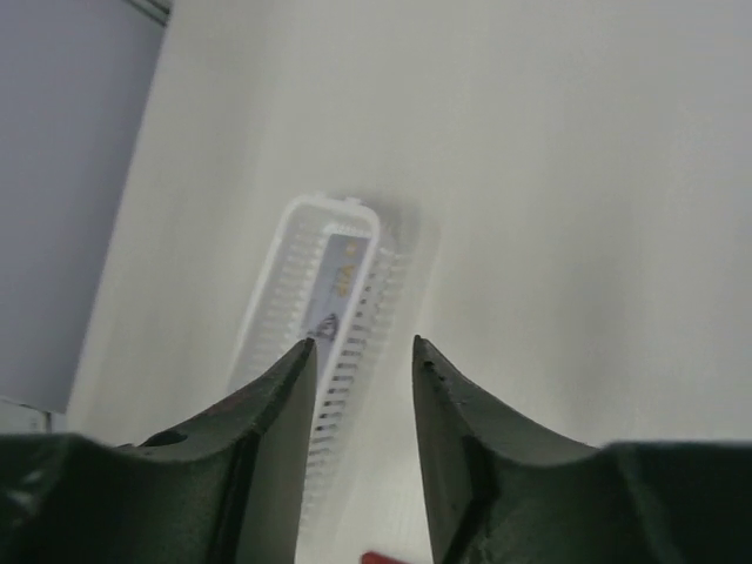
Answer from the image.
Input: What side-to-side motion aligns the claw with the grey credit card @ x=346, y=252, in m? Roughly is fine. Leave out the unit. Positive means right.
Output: -0.02
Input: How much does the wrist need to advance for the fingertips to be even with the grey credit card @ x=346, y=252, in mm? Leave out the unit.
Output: 183
